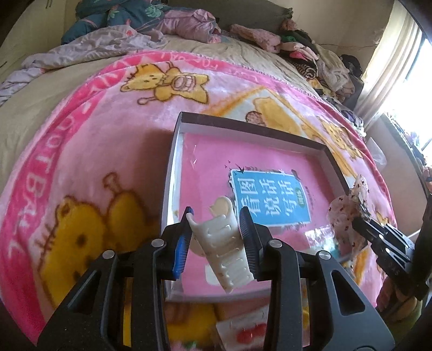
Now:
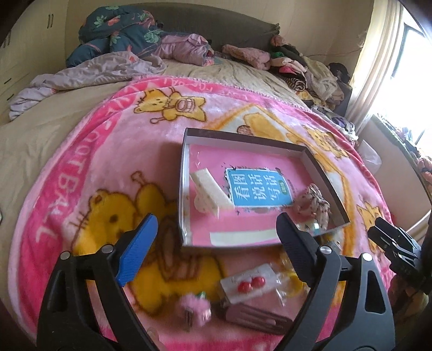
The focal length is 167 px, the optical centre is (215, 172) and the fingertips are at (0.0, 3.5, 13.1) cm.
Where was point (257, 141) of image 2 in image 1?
[270, 133]
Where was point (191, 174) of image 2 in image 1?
[184, 176]
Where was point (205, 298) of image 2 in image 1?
[196, 348]
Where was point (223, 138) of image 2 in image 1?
[228, 128]
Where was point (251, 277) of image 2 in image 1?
[254, 324]
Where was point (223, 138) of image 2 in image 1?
[227, 127]
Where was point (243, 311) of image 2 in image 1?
out of view
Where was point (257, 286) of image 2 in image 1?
[261, 334]
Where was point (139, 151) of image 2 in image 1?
[119, 142]
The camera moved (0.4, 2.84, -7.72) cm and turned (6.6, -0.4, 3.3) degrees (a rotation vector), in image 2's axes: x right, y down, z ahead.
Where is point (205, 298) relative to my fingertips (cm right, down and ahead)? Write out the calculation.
Same point in image 1: (196, 348)
Lens distortion: too large to triangulate
Depth ≈ 14.2 cm
Right of the camera ≈ -1.1 cm
Down from the camera ≈ 13.6 cm
From the fingertips = (right, down, depth) - fingertips = (-1.1, 13.6, 14.2) - (0.0, 3.5, 13.1) = (-1.1, 10.1, 1.1) cm
Between the fingers? no
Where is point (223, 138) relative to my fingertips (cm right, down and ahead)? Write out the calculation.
Same point in image 1: (228, 128)
Lens distortion: small
Without the rotation = (228, 128) rotated by (-6.6, 0.4, -3.3) degrees = (227, 147)
Parallax in y = 147 - 138 = 9 px, too small to triangulate
Depth ≈ 33.6 cm
Right of the camera = (x - centre x) * depth / focal length = (223 - 215) * 33.6 / 167 = 1.6 cm
Down from the camera = (y - centre y) * depth / focal length = (138 - 172) * 33.6 / 167 = -6.8 cm
From the fingertips = (right, down, depth) - fingertips = (1.6, -6.8, 33.6) - (0.0, 3.5, 13.1) = (1.6, -10.3, 20.5) cm
Between the fingers? no
